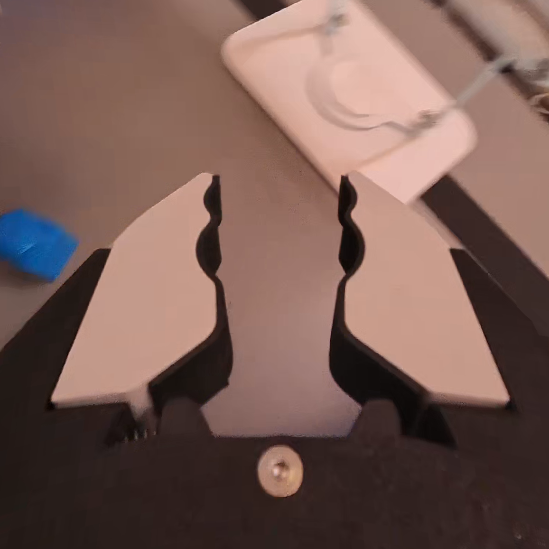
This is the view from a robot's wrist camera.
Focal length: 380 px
Please tell me the depth of point [408, 515] as seen from the camera. Close to 5.2 centimeters.
So how far away from us is point [69, 43] in this picture? Somewhere near 29.9 centimeters.
Point [264, 115] — depth? Close to 32.4 centimeters.
Point [311, 525] and point [237, 139]: which of them is farther from the lens? It's point [237, 139].
How long would a straight line from point [408, 515] to point [69, 43] be? Looks like 39.0 centimeters.
Depth of point [432, 435] from the viewer? Its depth is about 6.9 centimeters.
How far from the camera would you say point [36, 222] is? 22.8 centimeters, roughly.
Calculate the distance from point [36, 222] to point [237, 139]. Straight line: 16.5 centimeters.
